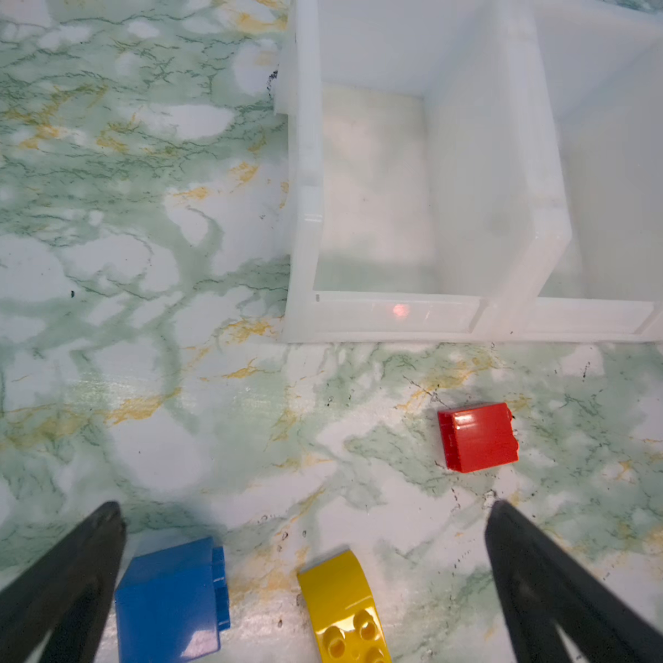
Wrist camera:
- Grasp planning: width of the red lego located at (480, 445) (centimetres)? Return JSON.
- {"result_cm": 4.2}
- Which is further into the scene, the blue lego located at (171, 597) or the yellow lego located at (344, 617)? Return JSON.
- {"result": "yellow lego"}
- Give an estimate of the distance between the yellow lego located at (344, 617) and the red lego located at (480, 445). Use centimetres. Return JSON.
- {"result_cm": 11.2}
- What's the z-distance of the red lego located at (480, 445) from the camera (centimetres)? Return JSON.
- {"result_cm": 21.6}
